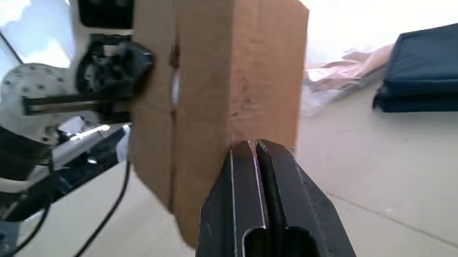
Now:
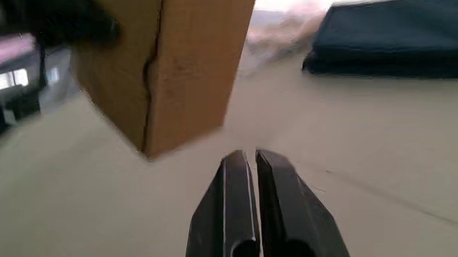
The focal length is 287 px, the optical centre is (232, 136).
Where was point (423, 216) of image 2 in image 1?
out of view
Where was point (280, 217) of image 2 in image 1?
on the gripper
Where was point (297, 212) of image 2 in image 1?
on the gripper
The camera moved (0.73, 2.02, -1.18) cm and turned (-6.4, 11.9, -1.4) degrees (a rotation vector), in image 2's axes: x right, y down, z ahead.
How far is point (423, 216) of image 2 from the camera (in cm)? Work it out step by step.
Match in image 1: out of view, so can't triangulate
Depth by eye ≈ 22.5 cm
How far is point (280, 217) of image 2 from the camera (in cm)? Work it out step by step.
Match in image 1: it moves with the camera, so can't triangulate
Depth by eye ≈ 6.4 cm
